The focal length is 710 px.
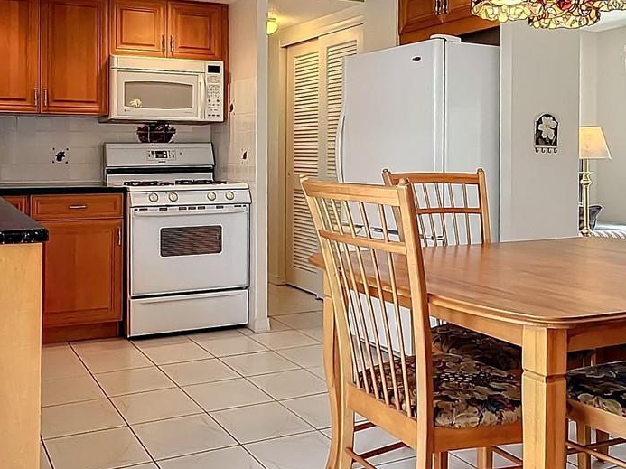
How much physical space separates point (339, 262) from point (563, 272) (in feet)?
2.11

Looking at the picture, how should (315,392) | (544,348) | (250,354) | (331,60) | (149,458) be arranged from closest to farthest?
(544,348)
(149,458)
(315,392)
(250,354)
(331,60)

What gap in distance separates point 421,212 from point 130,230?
2.32 meters

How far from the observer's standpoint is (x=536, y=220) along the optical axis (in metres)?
3.59

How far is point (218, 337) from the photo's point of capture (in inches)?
165

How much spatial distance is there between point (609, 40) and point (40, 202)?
18.7 feet

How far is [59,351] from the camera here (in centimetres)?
383

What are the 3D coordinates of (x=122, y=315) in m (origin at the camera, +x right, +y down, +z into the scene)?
(-1.14, 0.48, 4.11)

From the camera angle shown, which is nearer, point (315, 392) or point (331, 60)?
point (315, 392)

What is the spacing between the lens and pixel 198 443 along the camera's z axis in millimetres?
2574

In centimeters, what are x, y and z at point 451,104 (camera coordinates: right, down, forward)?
(62, -61, 339)

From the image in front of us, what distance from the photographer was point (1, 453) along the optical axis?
1.56 m

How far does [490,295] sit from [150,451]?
1.39 metres

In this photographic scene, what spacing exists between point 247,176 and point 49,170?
1284 mm

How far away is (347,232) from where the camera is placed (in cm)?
184

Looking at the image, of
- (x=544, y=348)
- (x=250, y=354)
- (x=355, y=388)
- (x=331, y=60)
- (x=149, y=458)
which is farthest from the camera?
(x=331, y=60)

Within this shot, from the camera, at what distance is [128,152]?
14.8 feet

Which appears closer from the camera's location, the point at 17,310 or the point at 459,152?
the point at 17,310

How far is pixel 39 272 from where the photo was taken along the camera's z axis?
5.16 feet

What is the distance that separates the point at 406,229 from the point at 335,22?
11.5ft

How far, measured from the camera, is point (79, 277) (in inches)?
156

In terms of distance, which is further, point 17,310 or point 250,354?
point 250,354

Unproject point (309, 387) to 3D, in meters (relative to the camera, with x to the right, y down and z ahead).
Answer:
(-0.03, 0.70, 3.29)
